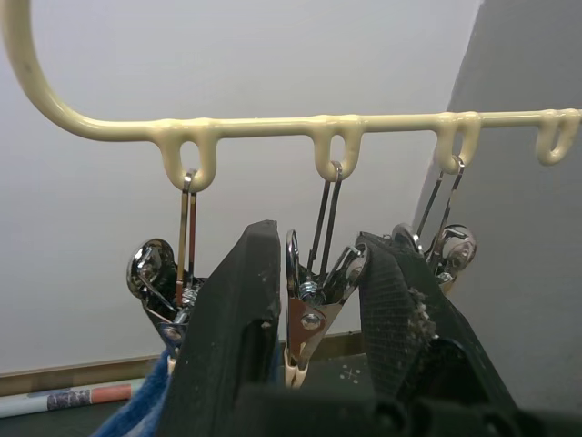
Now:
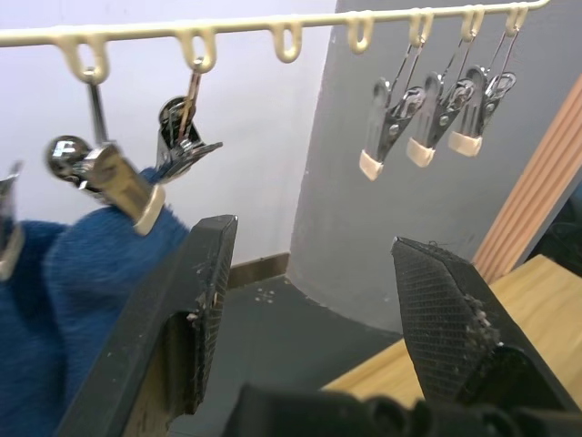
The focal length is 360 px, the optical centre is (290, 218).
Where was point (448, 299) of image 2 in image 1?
on the gripper
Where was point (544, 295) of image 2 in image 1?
out of view
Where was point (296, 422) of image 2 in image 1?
on the gripper
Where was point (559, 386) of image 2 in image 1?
on the gripper
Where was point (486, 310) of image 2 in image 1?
on the gripper
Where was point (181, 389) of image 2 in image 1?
on the gripper
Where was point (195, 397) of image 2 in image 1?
on the gripper
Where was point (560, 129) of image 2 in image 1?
out of view
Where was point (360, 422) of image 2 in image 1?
on the gripper
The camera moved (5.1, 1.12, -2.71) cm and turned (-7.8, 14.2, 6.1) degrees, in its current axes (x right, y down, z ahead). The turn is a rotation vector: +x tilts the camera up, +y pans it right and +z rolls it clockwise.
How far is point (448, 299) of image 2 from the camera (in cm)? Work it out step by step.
In image 1: it moves with the camera, so can't triangulate
Estimated depth ≈ 7.5 cm
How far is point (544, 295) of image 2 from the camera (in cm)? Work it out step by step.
In image 1: out of view, so can't triangulate
Estimated depth ≈ 40.0 cm
